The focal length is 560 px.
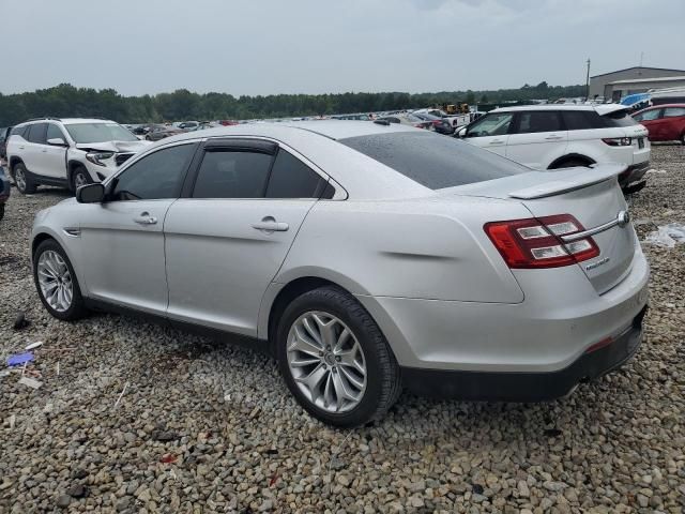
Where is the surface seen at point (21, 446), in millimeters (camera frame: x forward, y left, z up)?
(2957, 1680, -990)

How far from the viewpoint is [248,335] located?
317cm

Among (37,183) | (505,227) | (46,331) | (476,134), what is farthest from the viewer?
(37,183)

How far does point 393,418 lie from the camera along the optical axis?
2.99 metres

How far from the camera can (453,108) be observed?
2018 inches

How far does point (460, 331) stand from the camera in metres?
2.40

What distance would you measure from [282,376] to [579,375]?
5.27 feet

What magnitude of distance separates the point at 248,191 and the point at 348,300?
981 mm

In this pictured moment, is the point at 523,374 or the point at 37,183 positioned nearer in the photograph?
the point at 523,374

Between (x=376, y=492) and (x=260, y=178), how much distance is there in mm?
1754

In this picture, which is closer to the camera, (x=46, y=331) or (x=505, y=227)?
(x=505, y=227)

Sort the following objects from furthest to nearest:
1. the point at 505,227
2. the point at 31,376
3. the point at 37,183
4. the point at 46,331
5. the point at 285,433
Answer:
1. the point at 37,183
2. the point at 46,331
3. the point at 31,376
4. the point at 285,433
5. the point at 505,227

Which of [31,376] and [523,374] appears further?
[31,376]

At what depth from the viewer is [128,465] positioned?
108 inches

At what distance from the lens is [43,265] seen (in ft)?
15.3

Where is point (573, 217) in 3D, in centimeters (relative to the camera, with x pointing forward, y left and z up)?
(245, -100, 17)

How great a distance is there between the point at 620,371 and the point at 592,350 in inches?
45.0

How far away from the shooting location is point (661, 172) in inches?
483

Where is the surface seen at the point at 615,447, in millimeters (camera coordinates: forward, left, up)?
(2660, -1290, -896)

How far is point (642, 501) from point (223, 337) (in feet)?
7.38

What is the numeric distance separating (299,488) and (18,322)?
3196mm

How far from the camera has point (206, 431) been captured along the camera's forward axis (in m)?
2.99

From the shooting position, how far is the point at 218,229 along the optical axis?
10.5 ft
